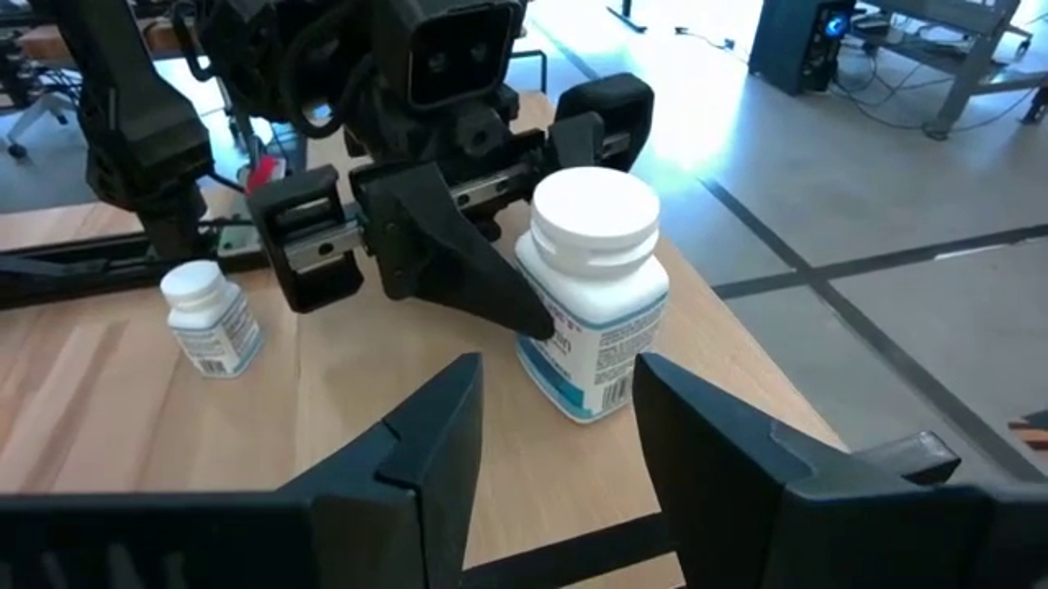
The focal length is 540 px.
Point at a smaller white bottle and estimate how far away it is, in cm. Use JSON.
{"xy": [210, 319], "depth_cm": 37.8}
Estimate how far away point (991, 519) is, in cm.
3.5
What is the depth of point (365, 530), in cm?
4.5
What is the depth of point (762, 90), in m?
3.110
